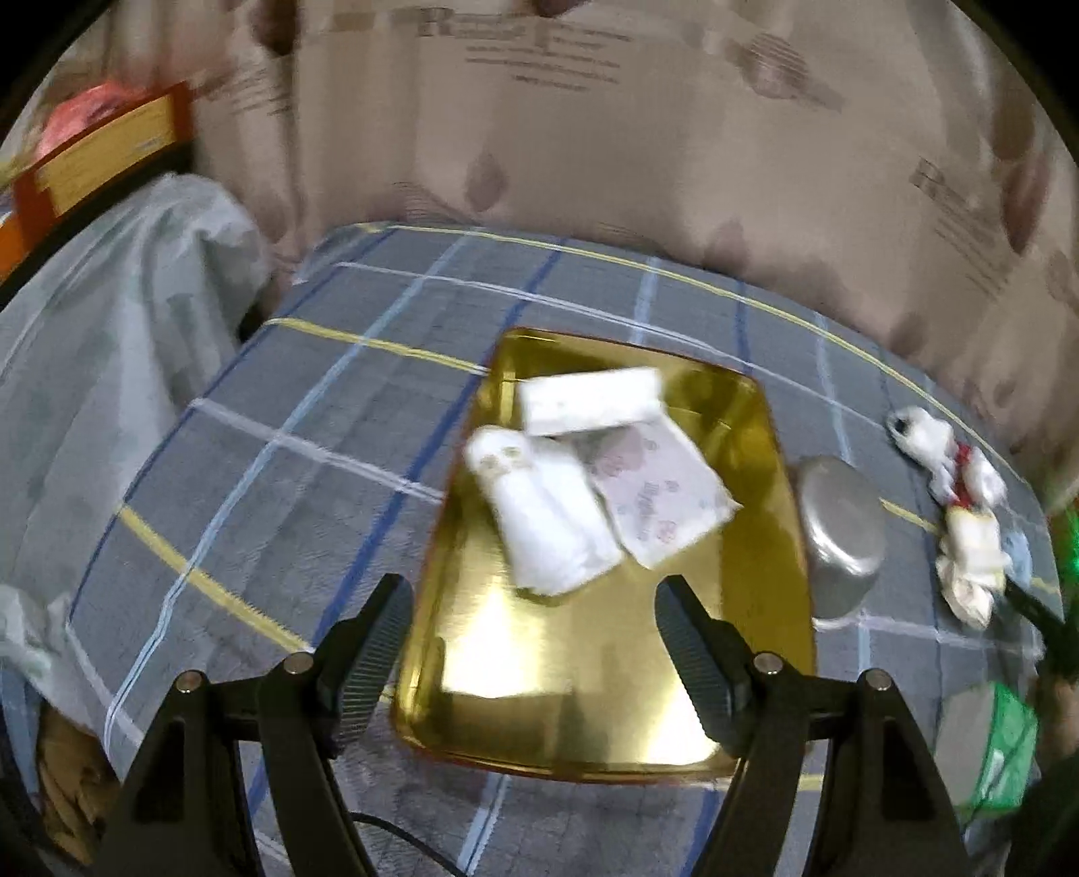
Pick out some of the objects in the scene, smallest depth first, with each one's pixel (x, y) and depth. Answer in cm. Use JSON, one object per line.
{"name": "gold metal tray", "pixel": [583, 683], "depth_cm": 17.6}
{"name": "white folded cloth", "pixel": [556, 536], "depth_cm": 17.6}
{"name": "white folded cloth", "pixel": [562, 404], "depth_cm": 19.2}

